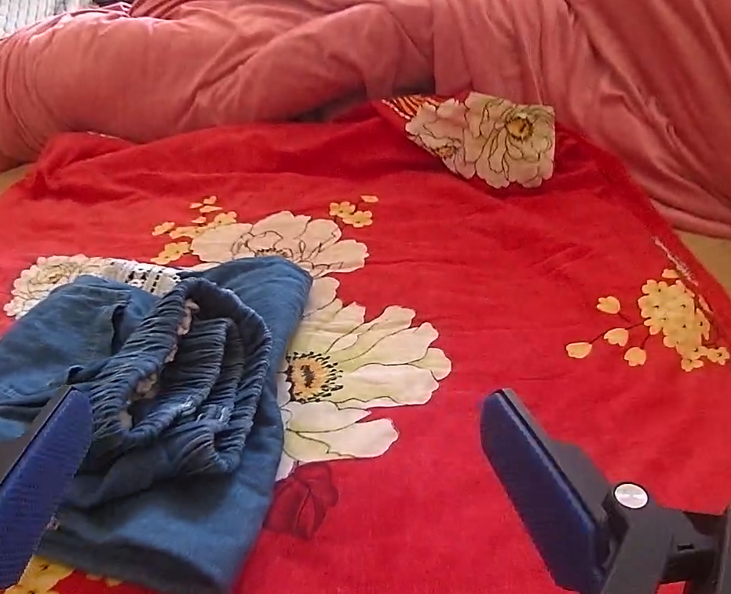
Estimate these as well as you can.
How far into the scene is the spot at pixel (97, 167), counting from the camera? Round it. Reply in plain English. The distance between the lens and the spot at pixel (97, 167) is 54cm.
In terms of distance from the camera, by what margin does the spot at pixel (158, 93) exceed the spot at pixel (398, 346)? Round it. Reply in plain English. How much farther the spot at pixel (158, 93) is than the spot at pixel (398, 346) from the camera: 27cm.
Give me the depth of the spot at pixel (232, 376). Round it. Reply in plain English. In this image, the depth of the spot at pixel (232, 376) is roughly 23cm.
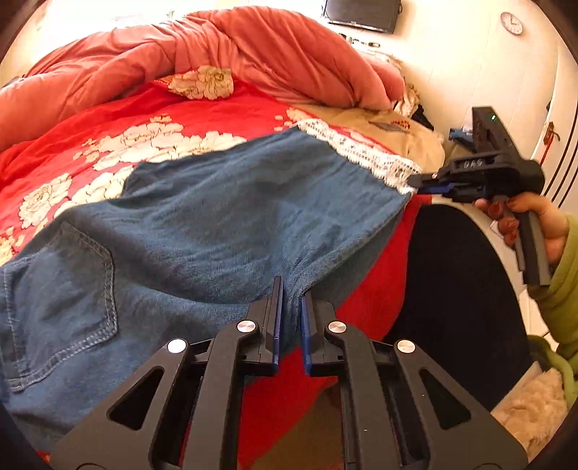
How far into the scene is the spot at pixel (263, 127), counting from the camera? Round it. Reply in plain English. The distance between the lens and the spot at pixel (263, 127) is 37cm.
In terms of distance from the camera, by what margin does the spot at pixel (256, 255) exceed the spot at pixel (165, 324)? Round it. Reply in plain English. How much farther the spot at pixel (256, 255) is than the spot at pixel (165, 324) from the camera: 5cm.
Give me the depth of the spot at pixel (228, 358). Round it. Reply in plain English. In this image, the depth of the spot at pixel (228, 358) is roughly 6cm.
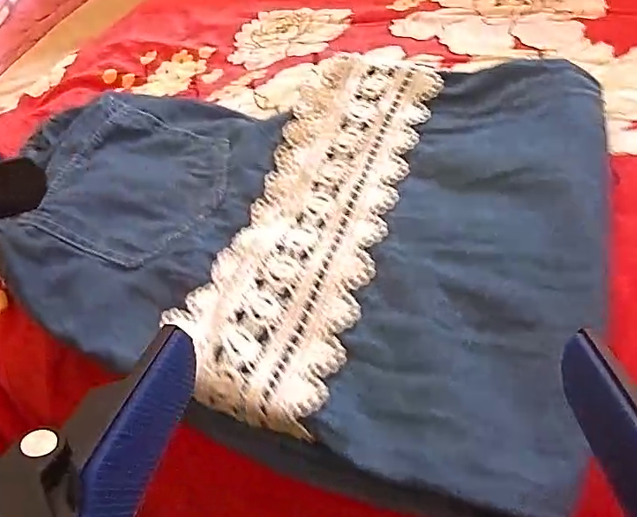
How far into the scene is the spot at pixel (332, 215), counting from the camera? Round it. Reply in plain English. The distance between the lens and the spot at pixel (332, 215) is 23cm.
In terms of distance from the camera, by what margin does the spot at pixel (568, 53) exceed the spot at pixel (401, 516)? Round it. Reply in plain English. How much farther the spot at pixel (568, 53) is than the spot at pixel (401, 516) from the camera: 15cm.
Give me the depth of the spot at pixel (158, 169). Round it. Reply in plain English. In this image, the depth of the spot at pixel (158, 169) is roughly 29cm.
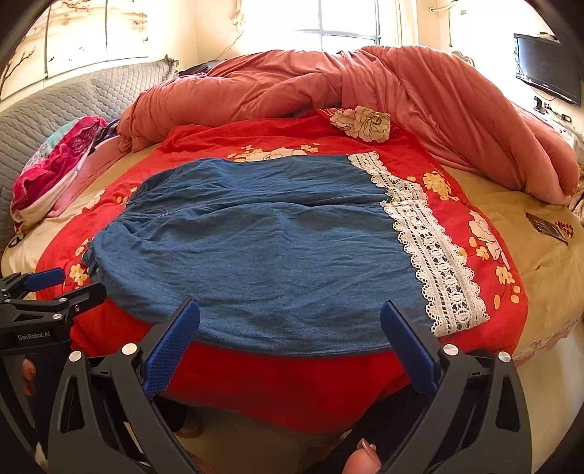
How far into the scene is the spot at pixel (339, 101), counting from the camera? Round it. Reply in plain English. The distance between the lens and the spot at pixel (339, 101) is 55cm.
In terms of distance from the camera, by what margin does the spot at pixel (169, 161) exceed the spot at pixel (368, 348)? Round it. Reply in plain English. How much farther the spot at pixel (169, 161) is than the spot at pixel (368, 348) from the camera: 38cm.
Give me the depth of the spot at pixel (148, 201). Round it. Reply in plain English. In this image, the depth of the spot at pixel (148, 201) is roughly 32cm.
